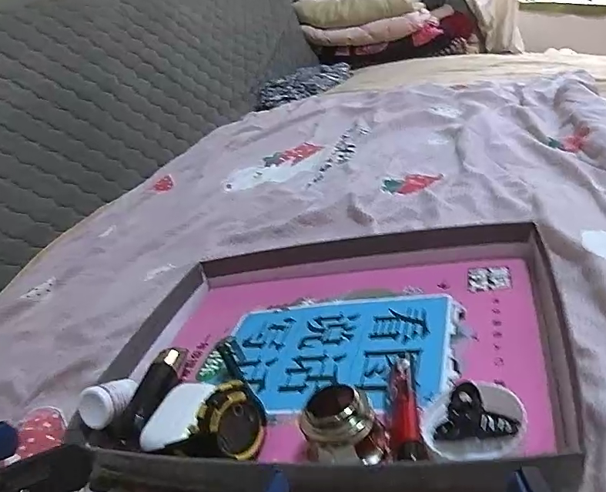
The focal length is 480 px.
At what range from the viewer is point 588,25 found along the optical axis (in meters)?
2.240

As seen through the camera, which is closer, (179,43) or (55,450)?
(55,450)

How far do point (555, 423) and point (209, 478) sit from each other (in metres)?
0.177

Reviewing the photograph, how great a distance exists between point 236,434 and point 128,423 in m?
0.090

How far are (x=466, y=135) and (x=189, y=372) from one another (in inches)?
18.91

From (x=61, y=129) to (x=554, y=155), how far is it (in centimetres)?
87.8

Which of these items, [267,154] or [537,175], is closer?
[537,175]

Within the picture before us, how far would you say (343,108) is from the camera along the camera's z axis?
94.8 centimetres

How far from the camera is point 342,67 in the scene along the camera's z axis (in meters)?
1.662

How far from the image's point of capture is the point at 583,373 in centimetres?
21.7

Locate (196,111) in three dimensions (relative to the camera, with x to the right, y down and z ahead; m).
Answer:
(-0.298, -0.375, 1.242)

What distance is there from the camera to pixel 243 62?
1.458m

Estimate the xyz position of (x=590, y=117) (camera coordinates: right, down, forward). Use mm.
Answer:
(383, -203, 559)

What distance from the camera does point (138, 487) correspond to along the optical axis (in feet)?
0.822

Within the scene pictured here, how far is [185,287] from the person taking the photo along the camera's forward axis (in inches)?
16.75

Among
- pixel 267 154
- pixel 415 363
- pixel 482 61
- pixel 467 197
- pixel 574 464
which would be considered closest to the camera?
pixel 574 464

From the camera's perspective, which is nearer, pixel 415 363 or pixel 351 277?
pixel 415 363

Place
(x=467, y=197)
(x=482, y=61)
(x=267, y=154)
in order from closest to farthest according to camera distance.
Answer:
(x=467, y=197) < (x=267, y=154) < (x=482, y=61)

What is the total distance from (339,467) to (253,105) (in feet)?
4.607

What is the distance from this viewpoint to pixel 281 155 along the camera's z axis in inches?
31.32

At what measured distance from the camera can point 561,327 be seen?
0.229 metres

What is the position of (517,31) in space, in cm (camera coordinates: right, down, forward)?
(106.7, -123.8, 221.7)
